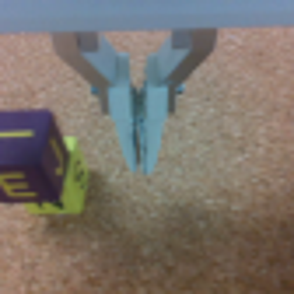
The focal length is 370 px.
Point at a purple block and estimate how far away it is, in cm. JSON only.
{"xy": [33, 155], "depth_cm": 17.6}
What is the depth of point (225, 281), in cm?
20.1
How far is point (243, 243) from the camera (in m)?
0.21
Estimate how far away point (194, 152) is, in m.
0.26
